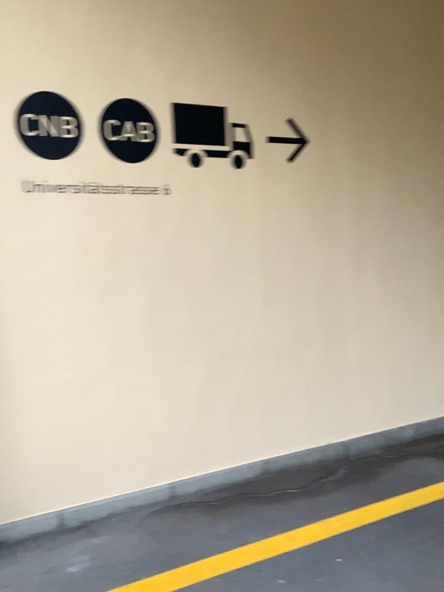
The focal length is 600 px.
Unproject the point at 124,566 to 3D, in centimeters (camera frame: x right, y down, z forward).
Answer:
(-44, 123, 271)

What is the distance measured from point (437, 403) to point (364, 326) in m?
0.91

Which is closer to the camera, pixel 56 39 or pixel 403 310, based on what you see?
pixel 56 39

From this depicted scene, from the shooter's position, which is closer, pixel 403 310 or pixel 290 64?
pixel 290 64

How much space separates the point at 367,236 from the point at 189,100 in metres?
1.45

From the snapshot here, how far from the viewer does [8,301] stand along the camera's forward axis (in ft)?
9.78

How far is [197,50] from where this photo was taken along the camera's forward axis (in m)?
3.31

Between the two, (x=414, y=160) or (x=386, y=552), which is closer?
(x=386, y=552)

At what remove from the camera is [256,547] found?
282 cm

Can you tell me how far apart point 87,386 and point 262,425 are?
44.3 inches

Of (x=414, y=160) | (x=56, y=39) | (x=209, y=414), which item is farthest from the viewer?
(x=414, y=160)

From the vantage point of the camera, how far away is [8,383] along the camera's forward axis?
3006 millimetres

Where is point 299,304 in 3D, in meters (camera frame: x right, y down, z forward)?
(0.48, 0.05, 3.72)

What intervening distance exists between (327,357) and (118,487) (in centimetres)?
151

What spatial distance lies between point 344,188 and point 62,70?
181 centimetres

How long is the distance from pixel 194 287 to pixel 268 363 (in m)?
0.68

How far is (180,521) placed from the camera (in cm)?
314

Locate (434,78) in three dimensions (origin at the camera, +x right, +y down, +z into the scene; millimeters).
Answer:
(1437, -1468, 4045)

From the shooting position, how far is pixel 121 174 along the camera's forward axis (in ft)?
10.5

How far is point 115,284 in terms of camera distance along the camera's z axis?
322 cm

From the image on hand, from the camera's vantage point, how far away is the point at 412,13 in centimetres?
392

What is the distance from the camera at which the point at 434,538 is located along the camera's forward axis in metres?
2.85

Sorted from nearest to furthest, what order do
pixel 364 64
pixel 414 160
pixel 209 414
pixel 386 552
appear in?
pixel 386 552, pixel 209 414, pixel 364 64, pixel 414 160
